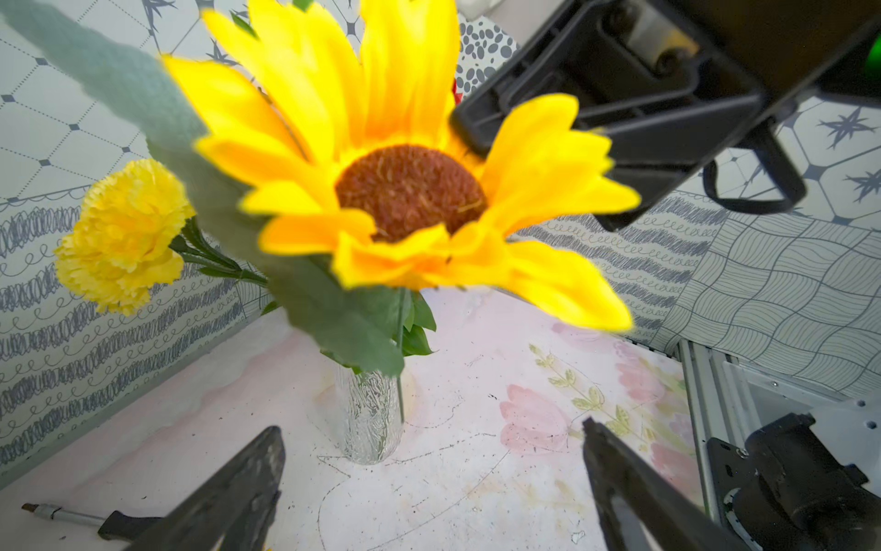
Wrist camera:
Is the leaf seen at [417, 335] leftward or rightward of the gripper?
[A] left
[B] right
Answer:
A
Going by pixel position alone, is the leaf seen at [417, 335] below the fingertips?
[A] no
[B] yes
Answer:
A
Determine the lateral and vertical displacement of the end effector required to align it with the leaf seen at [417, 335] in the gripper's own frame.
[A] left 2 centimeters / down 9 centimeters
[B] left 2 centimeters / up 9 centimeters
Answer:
A
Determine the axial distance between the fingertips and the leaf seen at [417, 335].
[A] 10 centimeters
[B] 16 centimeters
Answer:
B
